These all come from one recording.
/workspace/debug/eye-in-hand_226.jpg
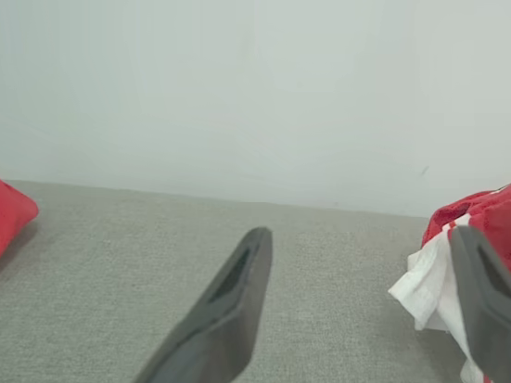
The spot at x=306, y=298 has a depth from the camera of 31.3 cm.
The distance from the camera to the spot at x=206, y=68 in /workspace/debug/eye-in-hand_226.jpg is 60.2 cm.
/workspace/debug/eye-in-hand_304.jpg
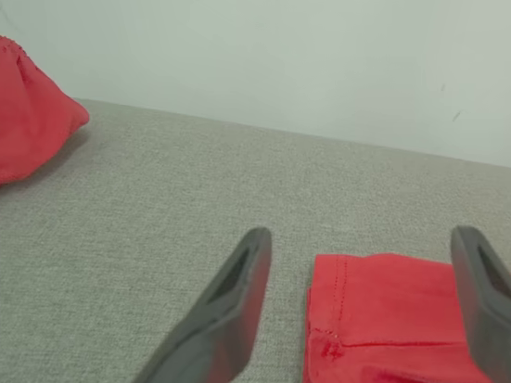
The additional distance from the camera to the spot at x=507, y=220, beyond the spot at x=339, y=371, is 14.8 cm.
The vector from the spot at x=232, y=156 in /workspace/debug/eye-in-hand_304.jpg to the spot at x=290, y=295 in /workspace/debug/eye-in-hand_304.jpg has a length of 17.1 cm.
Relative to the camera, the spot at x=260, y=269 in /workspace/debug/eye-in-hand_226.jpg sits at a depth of 9.9 cm.
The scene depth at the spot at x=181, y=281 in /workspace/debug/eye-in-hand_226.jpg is 32.6 cm.
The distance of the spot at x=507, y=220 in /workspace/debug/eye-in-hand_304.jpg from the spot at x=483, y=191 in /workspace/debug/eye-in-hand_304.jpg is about 5.1 cm.
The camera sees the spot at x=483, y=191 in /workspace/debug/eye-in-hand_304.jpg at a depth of 37.9 cm.
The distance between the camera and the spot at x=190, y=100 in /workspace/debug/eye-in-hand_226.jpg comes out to 62.1 cm.
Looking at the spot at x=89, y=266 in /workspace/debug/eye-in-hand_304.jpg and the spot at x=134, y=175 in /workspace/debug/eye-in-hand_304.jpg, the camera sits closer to the spot at x=89, y=266 in /workspace/debug/eye-in-hand_304.jpg.
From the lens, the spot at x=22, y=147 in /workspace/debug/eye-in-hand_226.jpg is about 66.3 cm away.
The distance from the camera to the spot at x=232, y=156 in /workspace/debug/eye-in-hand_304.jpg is 38.9 cm.
